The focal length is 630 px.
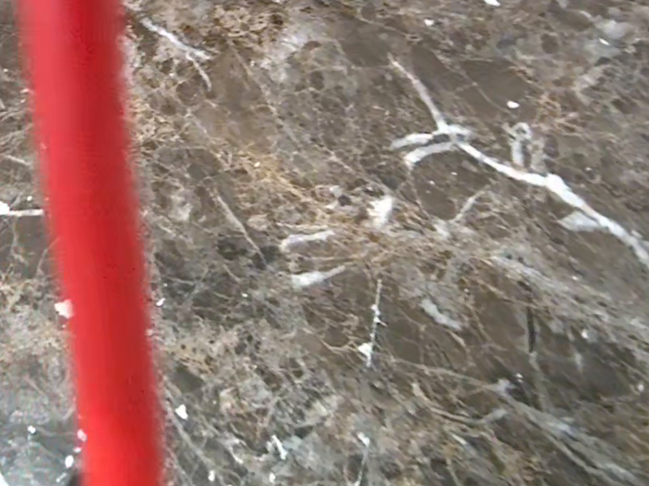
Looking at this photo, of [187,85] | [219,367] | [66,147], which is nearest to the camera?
[66,147]

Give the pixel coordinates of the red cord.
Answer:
(79,174)

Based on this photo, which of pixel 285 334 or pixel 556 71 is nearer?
pixel 285 334

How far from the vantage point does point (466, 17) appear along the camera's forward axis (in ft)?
1.110

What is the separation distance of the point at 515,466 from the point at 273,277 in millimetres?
104

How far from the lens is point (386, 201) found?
0.993ft

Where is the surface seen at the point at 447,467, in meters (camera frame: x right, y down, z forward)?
(0.038, 0.074, 0.270)

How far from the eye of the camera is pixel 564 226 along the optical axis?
304 mm

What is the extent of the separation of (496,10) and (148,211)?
194mm

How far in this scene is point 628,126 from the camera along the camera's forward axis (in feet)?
1.057

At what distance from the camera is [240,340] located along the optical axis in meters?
0.277

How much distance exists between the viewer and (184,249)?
0.289 meters

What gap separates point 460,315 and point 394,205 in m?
0.049

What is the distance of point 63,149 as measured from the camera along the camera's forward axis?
0.188 feet

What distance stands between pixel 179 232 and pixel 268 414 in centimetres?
8.2

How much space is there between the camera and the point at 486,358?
28.4cm

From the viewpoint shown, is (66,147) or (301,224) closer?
(66,147)

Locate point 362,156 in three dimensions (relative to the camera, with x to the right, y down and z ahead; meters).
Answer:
(0.015, -0.038, 0.309)
